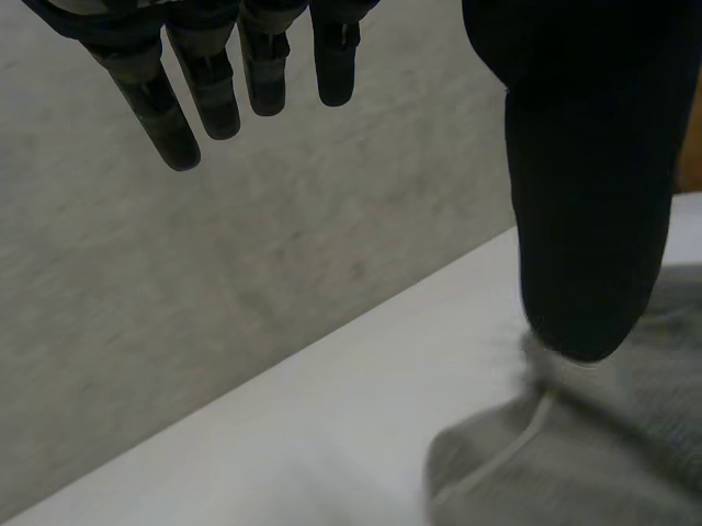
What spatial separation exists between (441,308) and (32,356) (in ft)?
1.71

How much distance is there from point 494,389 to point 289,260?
0.39 m

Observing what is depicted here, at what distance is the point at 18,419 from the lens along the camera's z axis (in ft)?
1.68

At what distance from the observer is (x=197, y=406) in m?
0.60

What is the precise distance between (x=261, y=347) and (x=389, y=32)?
59.0cm

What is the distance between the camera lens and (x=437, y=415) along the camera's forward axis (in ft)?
1.22

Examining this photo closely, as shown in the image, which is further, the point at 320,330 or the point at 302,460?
the point at 320,330

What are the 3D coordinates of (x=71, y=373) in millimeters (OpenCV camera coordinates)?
(-353, 134, 537)

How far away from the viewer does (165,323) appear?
0.59 m

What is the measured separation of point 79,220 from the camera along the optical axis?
0.54 metres

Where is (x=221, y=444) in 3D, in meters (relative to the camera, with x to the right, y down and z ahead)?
(-0.146, 0.199, 0.479)

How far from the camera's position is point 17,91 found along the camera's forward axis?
514mm

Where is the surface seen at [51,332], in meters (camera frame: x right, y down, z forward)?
(-0.372, 0.082, 0.528)

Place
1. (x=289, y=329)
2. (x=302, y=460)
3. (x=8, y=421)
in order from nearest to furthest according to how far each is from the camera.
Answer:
(x=302, y=460), (x=8, y=421), (x=289, y=329)

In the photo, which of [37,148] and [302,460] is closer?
[302,460]

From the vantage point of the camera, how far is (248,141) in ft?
2.12

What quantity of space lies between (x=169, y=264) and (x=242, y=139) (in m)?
0.21

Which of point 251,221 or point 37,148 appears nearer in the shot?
point 37,148

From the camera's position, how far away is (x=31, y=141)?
520 mm

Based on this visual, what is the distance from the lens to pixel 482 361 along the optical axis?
424 millimetres

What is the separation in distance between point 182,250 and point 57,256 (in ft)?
0.48

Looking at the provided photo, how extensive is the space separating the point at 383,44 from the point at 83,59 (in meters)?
0.47

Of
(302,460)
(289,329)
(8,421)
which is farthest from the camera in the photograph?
(289,329)
